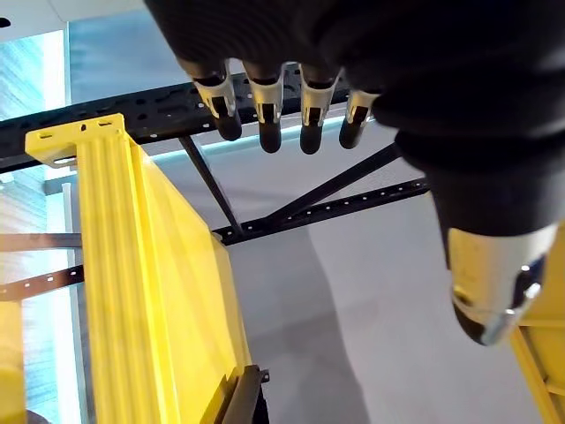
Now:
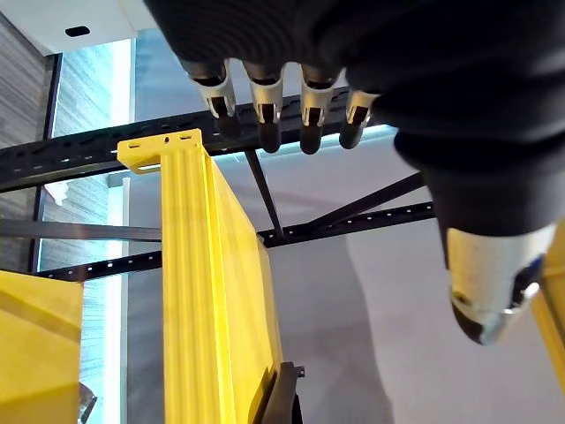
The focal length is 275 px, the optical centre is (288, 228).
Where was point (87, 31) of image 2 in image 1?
[8, 23]
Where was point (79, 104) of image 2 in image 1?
[5, 105]
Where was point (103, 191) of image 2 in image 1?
[40, 199]
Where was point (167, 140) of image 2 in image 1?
[83, 127]
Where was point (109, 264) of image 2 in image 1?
[50, 278]
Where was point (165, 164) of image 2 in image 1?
[82, 155]
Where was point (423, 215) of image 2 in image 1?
[380, 201]
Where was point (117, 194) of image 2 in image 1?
[57, 202]
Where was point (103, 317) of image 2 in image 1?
[52, 338]
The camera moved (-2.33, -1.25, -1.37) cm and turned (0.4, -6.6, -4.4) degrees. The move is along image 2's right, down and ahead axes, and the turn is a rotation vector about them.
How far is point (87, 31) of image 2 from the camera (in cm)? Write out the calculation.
Match in image 1: (8, 23)
Lens distortion: too large to triangulate
Estimated depth ~ 84.6 cm
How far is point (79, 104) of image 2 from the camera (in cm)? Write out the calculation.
Match in image 1: (5, 105)
Lens distortion: small
Corrected for the turn = (5, 105) rotated by (-0.4, 6.6, 4.4) degrees = (73, 101)
Shift in x = 73 - 79 = -6 px, too small to triangulate
Estimated depth ~ 92.7 cm
